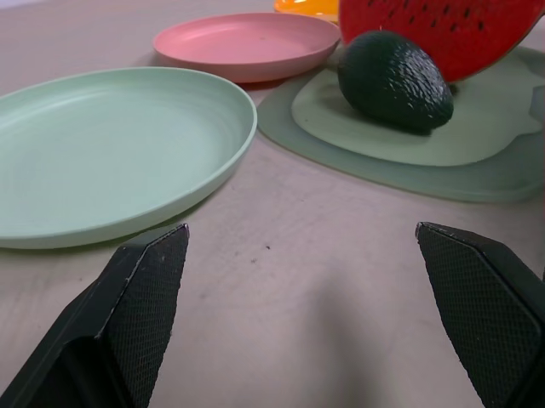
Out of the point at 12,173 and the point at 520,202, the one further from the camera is the point at 12,173.
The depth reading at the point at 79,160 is 0.21 m.
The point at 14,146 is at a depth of 0.22 m.
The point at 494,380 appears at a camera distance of 0.07 m.
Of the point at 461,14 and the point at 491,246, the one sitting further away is the point at 461,14.
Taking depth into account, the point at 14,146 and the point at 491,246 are 0.27 m apart.
